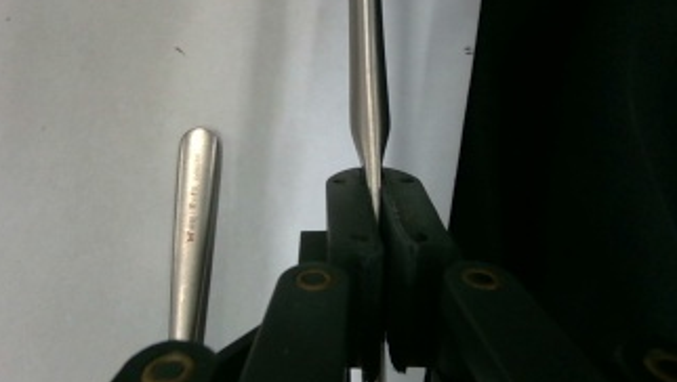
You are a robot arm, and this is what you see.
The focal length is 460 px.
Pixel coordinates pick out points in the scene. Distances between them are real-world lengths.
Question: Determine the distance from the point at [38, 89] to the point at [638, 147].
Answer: Approximately 221 mm.

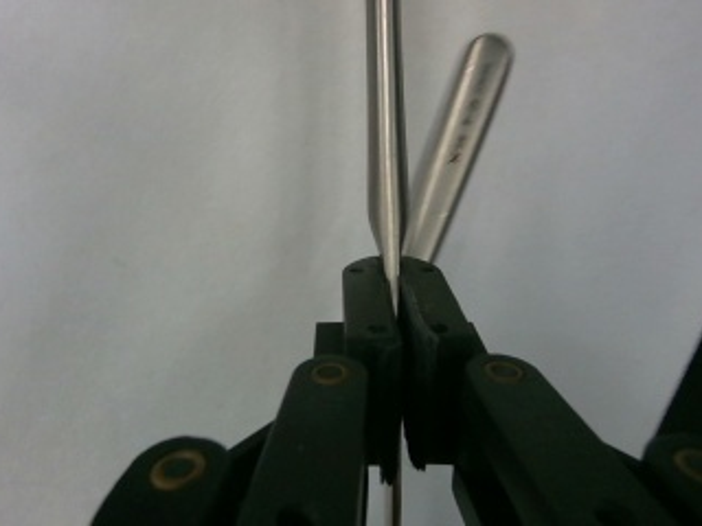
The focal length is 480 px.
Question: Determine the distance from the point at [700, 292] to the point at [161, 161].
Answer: Approximately 157 mm.

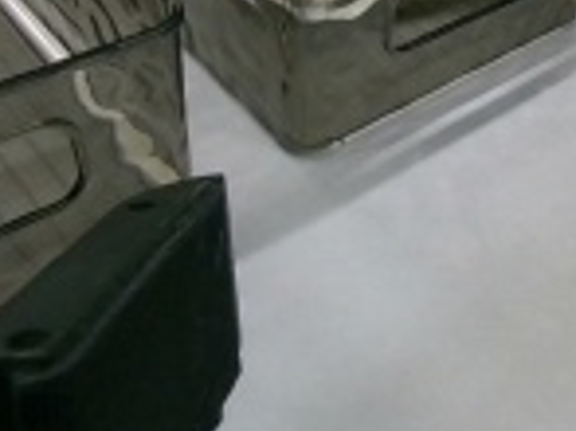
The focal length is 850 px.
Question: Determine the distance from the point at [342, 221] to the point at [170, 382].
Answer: Approximately 194 mm.

